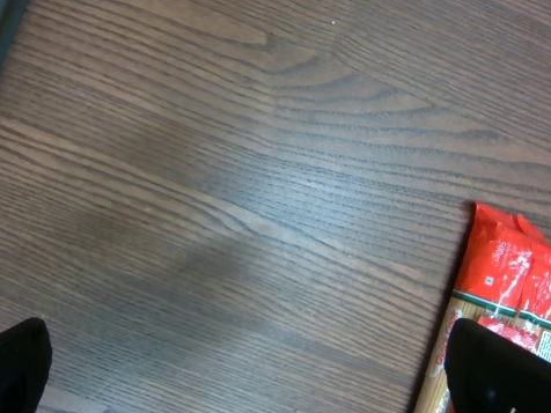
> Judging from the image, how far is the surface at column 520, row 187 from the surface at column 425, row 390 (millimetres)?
166
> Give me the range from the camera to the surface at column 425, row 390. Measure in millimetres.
273
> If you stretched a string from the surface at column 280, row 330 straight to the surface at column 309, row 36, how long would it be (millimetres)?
211
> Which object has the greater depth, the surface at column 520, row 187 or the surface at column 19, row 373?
surface at column 520, row 187
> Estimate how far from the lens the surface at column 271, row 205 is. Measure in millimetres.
267
